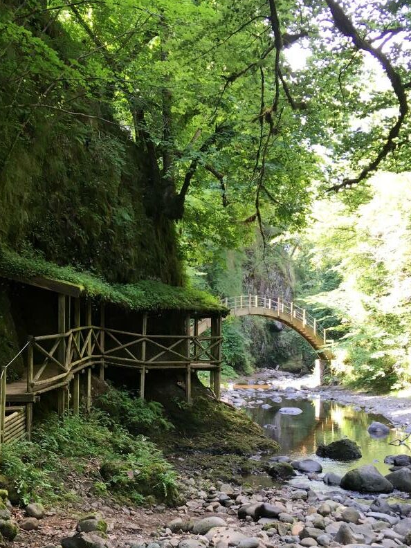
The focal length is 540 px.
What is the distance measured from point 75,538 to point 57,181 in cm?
809

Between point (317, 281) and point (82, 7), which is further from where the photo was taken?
point (317, 281)

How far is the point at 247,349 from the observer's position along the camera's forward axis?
1331 inches

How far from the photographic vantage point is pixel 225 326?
30.0 m

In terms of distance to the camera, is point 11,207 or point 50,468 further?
point 11,207

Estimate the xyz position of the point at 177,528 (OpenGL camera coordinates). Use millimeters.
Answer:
(-340, -3133, -6297)

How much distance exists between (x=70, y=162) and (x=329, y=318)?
82.2 feet

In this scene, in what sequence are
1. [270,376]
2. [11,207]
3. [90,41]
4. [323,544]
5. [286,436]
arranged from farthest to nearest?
1. [270,376]
2. [286,436]
3. [90,41]
4. [11,207]
5. [323,544]

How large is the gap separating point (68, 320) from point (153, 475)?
11.5 ft

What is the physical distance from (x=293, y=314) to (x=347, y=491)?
18.8 metres

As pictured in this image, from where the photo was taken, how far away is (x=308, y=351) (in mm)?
37607

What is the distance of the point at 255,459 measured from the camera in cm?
1156

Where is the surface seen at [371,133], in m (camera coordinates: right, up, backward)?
(2.59, 2.17, -8.83)

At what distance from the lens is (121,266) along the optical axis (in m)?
12.7

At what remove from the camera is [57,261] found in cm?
1081

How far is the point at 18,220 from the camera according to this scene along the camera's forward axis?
9789mm

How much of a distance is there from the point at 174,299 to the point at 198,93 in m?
4.85

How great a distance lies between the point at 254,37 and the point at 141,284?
7.46 m

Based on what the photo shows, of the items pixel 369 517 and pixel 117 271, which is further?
pixel 117 271

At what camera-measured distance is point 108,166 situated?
12955 millimetres

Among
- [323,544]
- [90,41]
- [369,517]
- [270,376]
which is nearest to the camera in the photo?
[323,544]

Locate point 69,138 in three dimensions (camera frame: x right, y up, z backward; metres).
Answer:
(-2.97, 2.92, -11.93)

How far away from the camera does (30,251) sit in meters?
9.89
